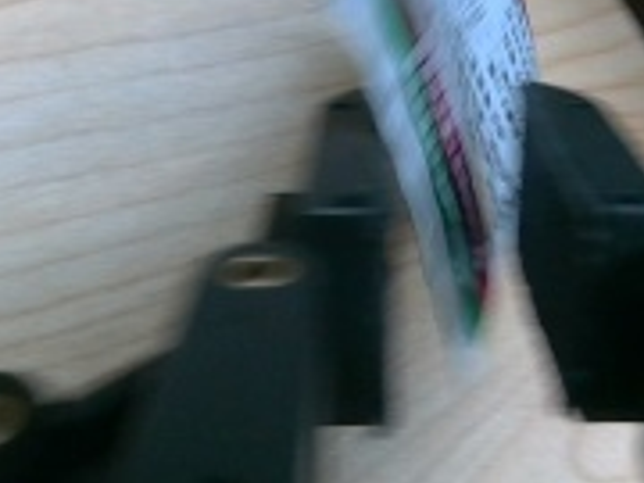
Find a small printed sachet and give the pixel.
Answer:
[441,80]

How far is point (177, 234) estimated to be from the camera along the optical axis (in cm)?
13.1

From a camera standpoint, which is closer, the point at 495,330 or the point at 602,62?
the point at 495,330

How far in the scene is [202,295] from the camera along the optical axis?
2.95 inches

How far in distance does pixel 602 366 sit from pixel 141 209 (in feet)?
0.259

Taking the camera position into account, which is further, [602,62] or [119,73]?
[602,62]

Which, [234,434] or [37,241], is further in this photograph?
[37,241]

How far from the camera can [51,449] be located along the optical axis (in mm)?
64

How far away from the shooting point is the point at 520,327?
0.471 feet

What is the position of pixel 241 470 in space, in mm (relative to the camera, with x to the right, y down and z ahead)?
(-5, 16, 56)

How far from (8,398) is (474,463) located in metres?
0.088

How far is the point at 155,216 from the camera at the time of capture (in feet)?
0.429

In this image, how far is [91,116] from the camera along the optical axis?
0.133m

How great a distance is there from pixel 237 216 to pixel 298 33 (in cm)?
4.1

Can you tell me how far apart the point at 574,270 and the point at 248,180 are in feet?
0.232

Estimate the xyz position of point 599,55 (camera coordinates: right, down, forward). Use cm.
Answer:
(6.5, -4.3, 17.3)

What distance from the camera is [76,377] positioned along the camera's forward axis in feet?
0.393

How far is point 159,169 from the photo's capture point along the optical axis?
0.134m
